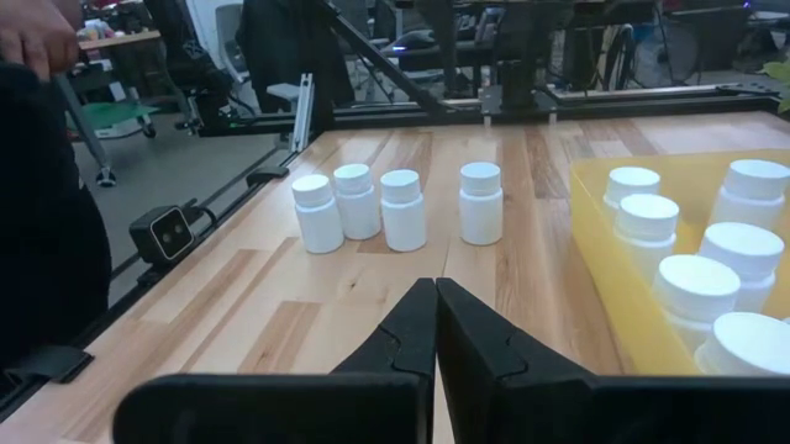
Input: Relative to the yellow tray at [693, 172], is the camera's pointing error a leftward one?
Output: Yes.
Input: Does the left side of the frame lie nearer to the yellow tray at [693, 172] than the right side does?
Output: No.
